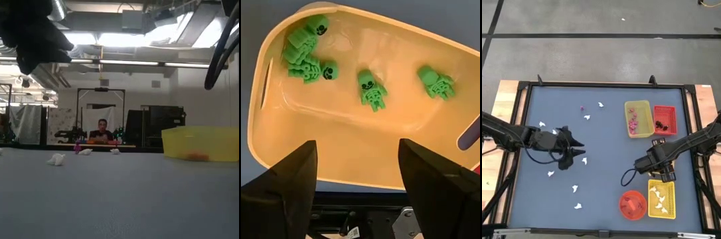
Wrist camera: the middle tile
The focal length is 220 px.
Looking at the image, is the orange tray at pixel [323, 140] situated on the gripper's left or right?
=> left
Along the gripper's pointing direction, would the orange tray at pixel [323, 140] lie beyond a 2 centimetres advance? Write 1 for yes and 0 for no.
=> 1
